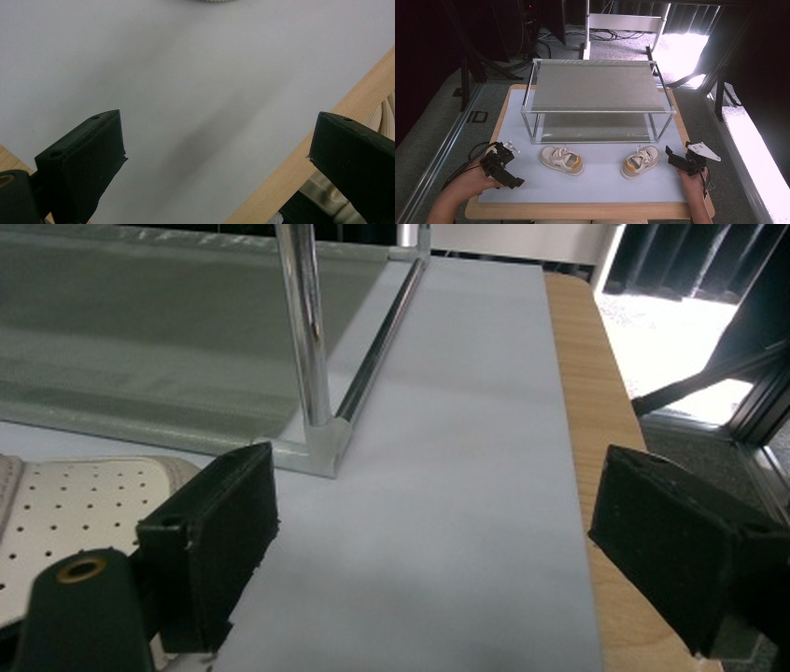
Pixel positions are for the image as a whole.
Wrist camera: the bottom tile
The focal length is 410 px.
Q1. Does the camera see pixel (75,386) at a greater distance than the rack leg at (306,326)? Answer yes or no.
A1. Yes

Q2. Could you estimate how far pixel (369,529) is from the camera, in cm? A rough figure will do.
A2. 15 cm or so.

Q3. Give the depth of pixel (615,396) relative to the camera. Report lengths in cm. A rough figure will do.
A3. I'd estimate 22 cm.

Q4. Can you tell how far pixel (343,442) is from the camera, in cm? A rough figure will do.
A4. 17 cm.

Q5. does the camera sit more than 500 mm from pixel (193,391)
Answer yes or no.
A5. No

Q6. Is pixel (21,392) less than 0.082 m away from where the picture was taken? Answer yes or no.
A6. No

